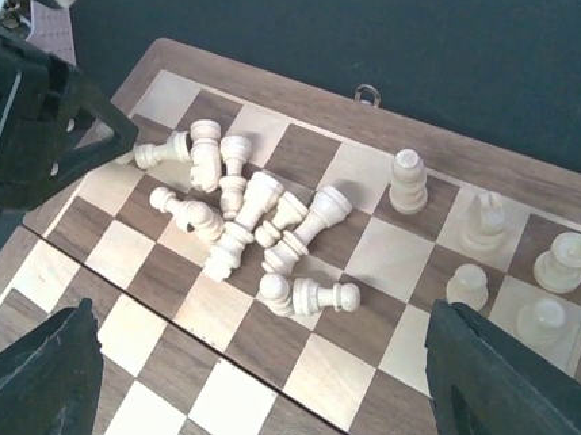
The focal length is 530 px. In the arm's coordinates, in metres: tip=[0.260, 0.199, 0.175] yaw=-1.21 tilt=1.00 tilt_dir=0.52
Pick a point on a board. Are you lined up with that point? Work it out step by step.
Board: at (348, 370)
Where the gripper would land if lowered vertically: (348, 402)
Offset right in the image ≈ 0.000 m
Offset up in the image ≈ 0.013 m
Image right, in the arm's axes = (cos(yaw), sin(yaw)) = (cos(-1.21), sin(-1.21)) = (0.353, -0.936)
Image up, in the arm's axes = (-sin(yaw), cos(yaw)) = (0.936, 0.353)
Move = offset right × image right + offset up × image up = 0.000 × (0.353, -0.936) + 0.013 × (0.936, 0.353) = (0.012, 0.005) m
New position = tip + move = (0.260, 0.199) + (0.012, 0.005) = (0.272, 0.204) m
Distance to move = √(0.012² + 0.005²) = 0.013 m
Lined up (within 0.02 m)? 0.013 < 0.02, so yes
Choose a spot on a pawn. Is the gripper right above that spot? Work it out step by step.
Pawn: at (467, 283)
Where the gripper would land if lowered vertically: (348, 402)
Offset right in the image ≈ 0.051 m
Offset up in the image ≈ 0.039 m
Image right, in the arm's axes = (cos(yaw), sin(yaw)) = (cos(-1.21), sin(-1.21)) = (0.353, -0.936)
Image up, in the arm's axes = (-sin(yaw), cos(yaw)) = (0.936, 0.353)
Move = offset right × image right + offset up × image up = 0.051 × (0.353, -0.936) + 0.039 × (0.936, 0.353) = (0.055, -0.034) m
New position = tip + move = (0.260, 0.199) + (0.055, -0.034) = (0.315, 0.165) m
Distance to move = √(0.055² + (-0.034)²) = 0.065 m
Lined up (within 0.02 m)? 0.065 ≥ 0.02, so no
